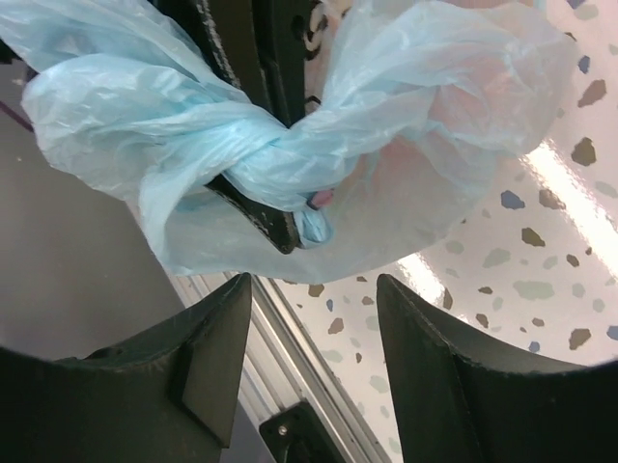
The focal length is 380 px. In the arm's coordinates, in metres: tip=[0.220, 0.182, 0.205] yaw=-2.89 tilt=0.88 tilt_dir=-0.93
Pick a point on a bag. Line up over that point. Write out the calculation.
Bag: pixel (114, 67)
Going straight down, the gripper lands at: (409, 241)
Offset right in the image ≈ -0.043 m
Offset up in the image ≈ 0.072 m
Image right, in the arm's axes = (cos(yaw), sin(yaw)) = (cos(-2.89), sin(-2.89)) = (-0.969, -0.249)
Image up, in the arm's axes = (-sin(yaw), cos(yaw)) = (0.249, -0.969)
Move = offset right × image right + offset up × image up = -0.043 × (-0.969, -0.249) + 0.072 × (0.249, -0.969) = (0.060, -0.059) m
Goal = tip + move = (0.220, 0.182) + (0.060, -0.059) = (0.280, 0.123) m
Distance to move = √(0.060² + (-0.059)²) = 0.084 m
Lined up before the move (within 0.02 m)? 0.084 ≥ 0.02, so no
